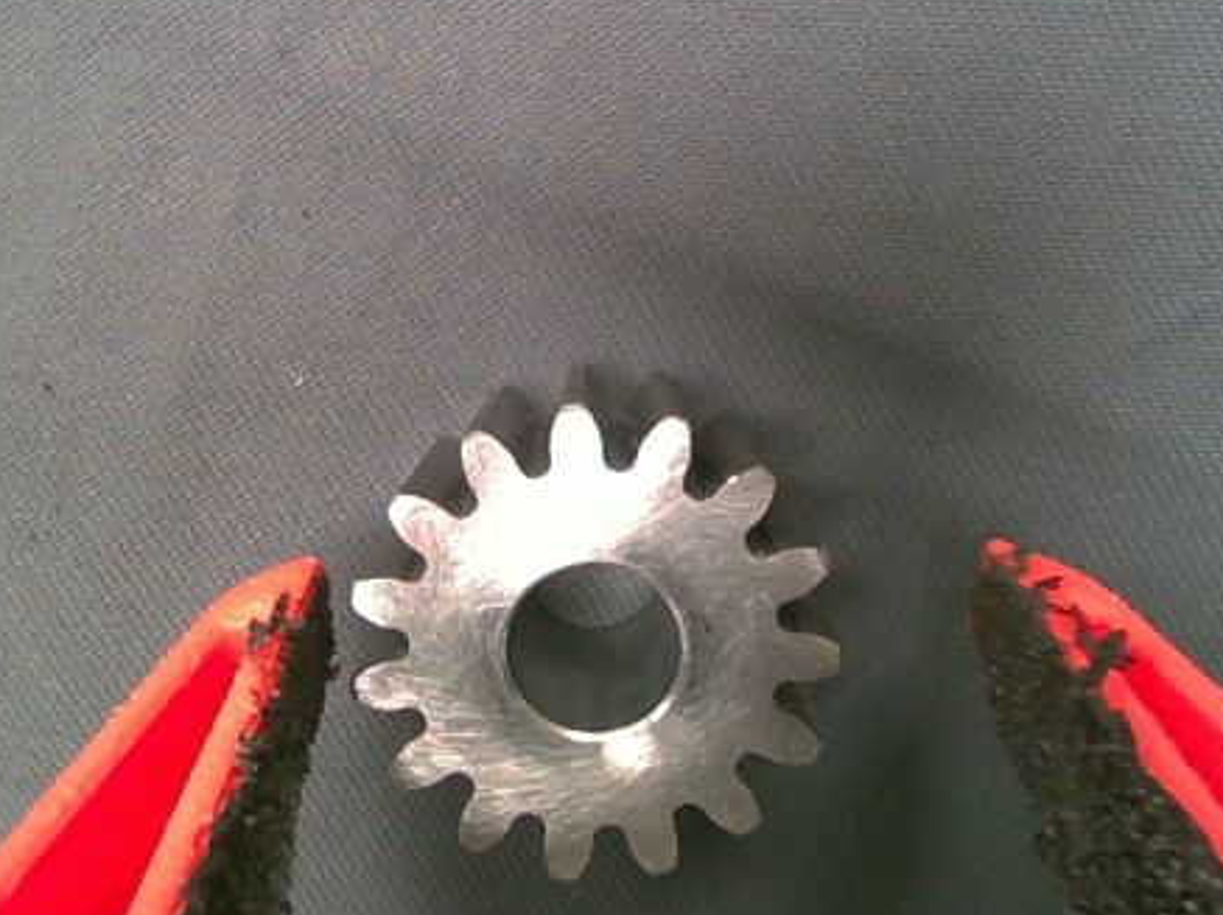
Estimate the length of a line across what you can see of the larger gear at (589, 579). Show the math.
Physical span ≈ 3.7 cm
Endpoints: (574, 403), (610, 824)
Span in the image = sqrt((610 - 574)^2 + (824 - 403)^2) = 423 px
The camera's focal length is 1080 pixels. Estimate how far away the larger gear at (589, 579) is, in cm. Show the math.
Distance from the camera = focal length * physical span / span in the image = 1080 * 3.7 / 423 = 9.4 cm
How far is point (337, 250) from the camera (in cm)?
11.3
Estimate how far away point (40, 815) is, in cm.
6.7
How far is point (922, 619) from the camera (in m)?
0.112
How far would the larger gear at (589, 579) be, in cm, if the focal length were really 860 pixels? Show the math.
Distance from the camera = focal length * physical span / span in the image = 860 * 3.7 / 423 = 7.5 cm
